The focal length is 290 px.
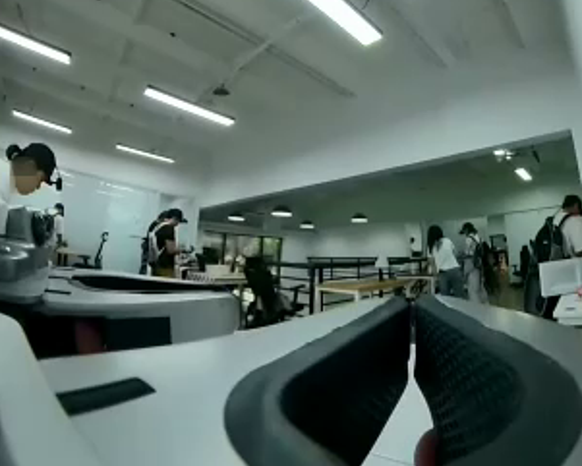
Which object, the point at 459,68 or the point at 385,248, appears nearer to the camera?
the point at 459,68

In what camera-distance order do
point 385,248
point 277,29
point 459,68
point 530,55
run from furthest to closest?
1. point 385,248
2. point 277,29
3. point 459,68
4. point 530,55

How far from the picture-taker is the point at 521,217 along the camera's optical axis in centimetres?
382.0

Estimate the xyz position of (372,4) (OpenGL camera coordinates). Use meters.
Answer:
(0.554, 1.961, -2.003)

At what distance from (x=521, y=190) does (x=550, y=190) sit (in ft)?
1.59

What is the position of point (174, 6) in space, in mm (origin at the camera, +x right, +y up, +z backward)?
(-1516, 2324, -2829)

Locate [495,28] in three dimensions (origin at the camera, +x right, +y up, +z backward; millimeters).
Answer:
(1756, 1864, -1774)

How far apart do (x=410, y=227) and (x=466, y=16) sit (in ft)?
11.62

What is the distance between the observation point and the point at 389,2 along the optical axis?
1.86 metres

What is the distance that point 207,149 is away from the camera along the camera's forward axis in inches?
277.51

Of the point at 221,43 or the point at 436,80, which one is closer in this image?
the point at 436,80

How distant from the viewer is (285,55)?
10.097ft

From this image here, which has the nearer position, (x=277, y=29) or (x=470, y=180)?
(x=277, y=29)

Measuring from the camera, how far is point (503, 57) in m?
1.97

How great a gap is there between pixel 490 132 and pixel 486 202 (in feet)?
7.58

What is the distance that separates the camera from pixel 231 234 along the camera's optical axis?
21.755 ft

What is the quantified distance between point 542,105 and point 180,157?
22.523 ft

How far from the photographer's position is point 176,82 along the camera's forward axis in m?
4.59

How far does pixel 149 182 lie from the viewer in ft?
21.58

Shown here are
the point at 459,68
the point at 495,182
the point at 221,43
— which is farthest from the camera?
the point at 495,182

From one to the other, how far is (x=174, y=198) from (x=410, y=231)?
501.2cm

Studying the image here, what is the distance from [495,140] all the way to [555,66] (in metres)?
0.93

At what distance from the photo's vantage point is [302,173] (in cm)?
449.4
